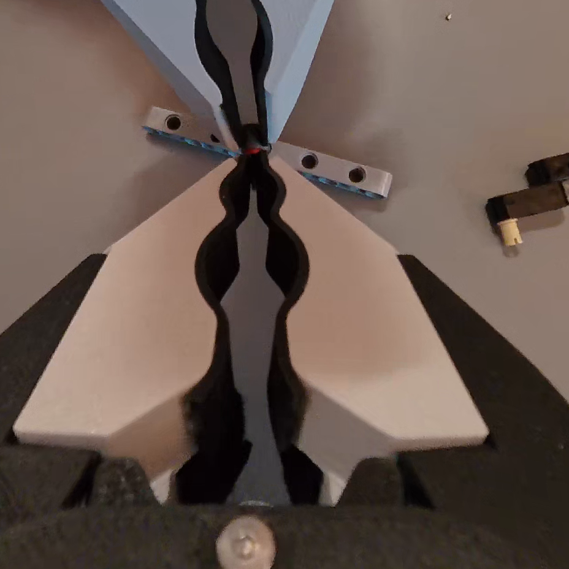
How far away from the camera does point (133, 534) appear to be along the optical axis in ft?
0.177

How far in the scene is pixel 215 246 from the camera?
9.9cm

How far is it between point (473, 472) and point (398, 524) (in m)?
0.015

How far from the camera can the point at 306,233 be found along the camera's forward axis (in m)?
0.100

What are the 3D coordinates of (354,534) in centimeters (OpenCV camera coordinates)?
(0.7, 2.5, 5.6)

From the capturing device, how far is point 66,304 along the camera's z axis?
82mm

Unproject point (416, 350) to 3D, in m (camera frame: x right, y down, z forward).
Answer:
(0.020, 0.009, 0.079)

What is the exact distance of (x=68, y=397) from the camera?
0.228ft

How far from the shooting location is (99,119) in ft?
0.554

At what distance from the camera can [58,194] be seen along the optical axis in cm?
16.8

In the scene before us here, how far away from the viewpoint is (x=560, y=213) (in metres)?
0.165

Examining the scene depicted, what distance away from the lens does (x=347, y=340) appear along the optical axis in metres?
0.080

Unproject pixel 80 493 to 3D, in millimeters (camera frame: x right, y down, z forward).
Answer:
(-25, 24, 62)
